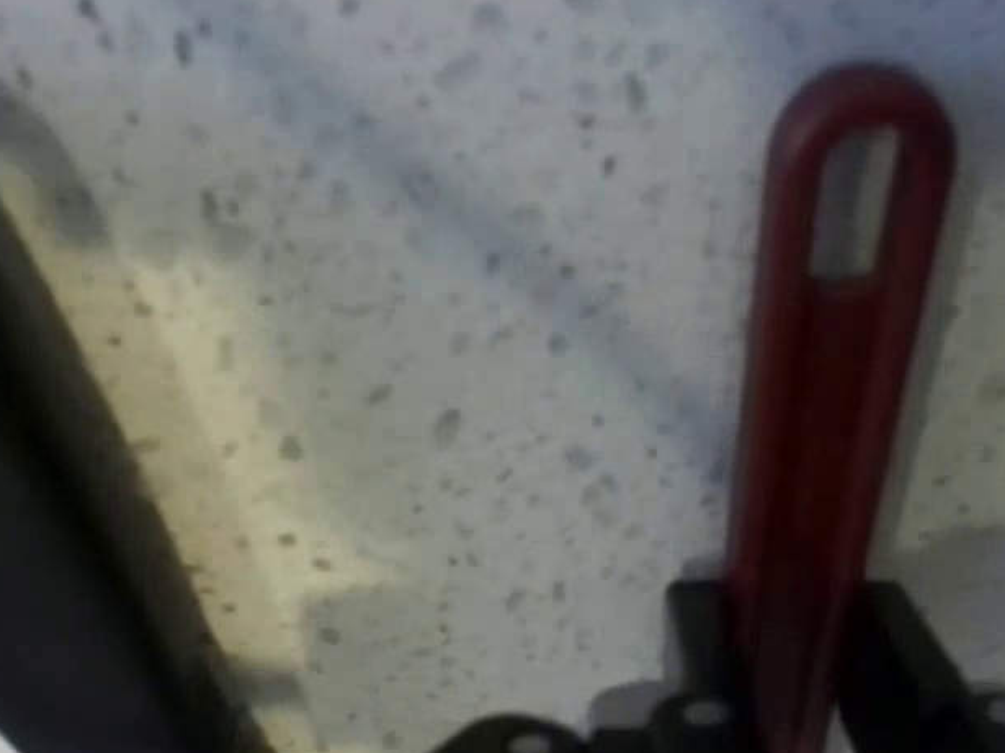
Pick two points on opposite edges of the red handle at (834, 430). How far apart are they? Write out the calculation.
Physical size ≈ 2.0 cm
Endpoints: (742, 411), (894, 443)
Apparent size = √((894 - 742)² + (443 - 411)²) = 155 px
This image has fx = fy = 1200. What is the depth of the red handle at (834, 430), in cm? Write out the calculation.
Distance from the camera = focal length × physical size / apparent size = 1200 × 2.0 / 155 = 15.5 cm
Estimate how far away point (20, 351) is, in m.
0.12
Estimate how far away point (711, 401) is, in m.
0.15
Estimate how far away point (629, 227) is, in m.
0.14
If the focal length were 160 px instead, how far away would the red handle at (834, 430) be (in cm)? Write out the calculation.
Distance from the camera = focal length × physical size / apparent size = 160 × 2.0 / 155 = 2.1 cm
